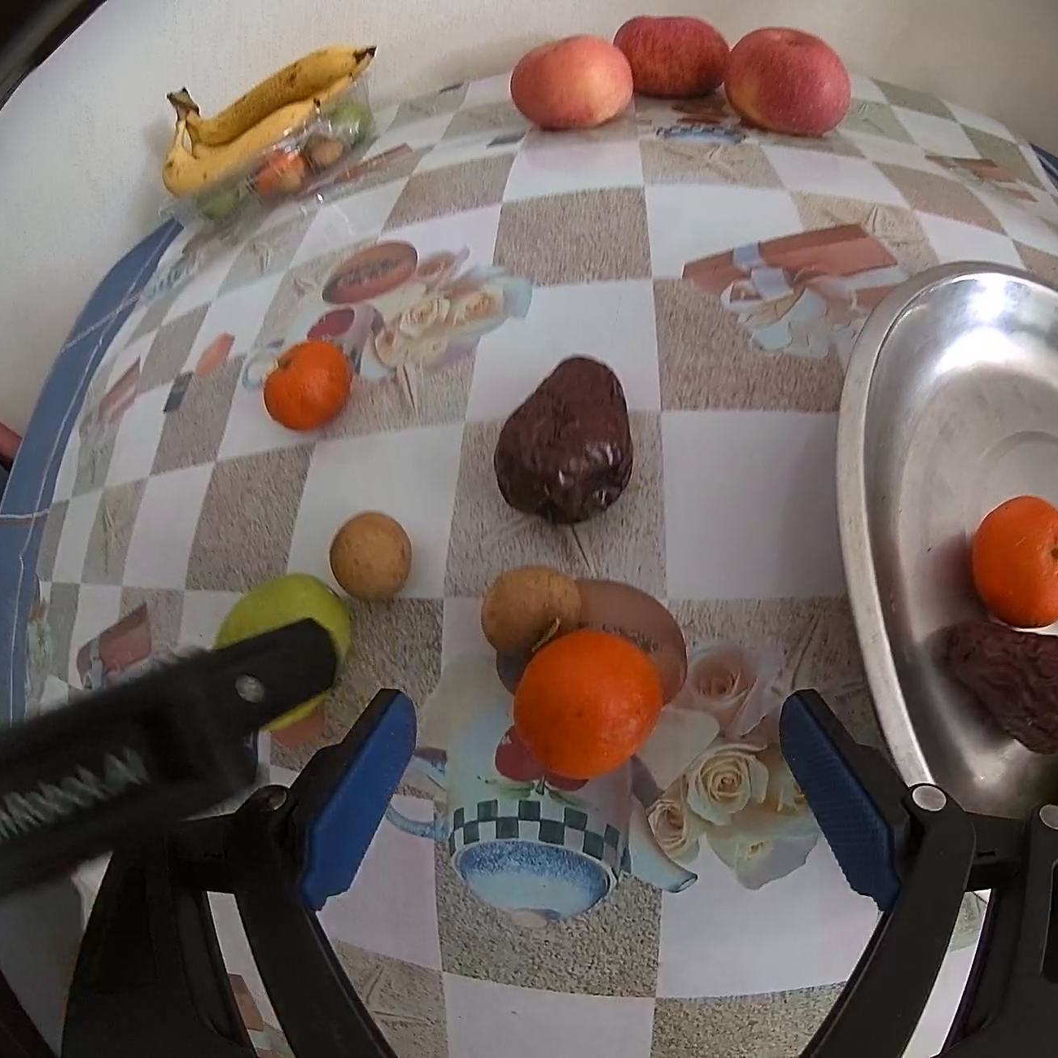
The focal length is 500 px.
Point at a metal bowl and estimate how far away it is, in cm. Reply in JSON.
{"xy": [987, 391], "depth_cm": 13.9}
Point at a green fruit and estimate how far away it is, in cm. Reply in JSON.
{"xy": [295, 596], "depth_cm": 12.2}
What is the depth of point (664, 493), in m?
0.148
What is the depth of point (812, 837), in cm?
11.4
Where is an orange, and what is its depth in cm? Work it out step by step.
Position in the image: (589, 696)
Edge pixels: (537, 653), (635, 752)
Span in the image = sqrt((635 - 537)^2 + (752 - 653)^2) = 139 px
Actual span: about 3.1 cm
Depth = focal length * actual span / span in the image = 500 * 3.1 / 139 = 11.2 cm
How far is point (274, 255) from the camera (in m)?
0.217
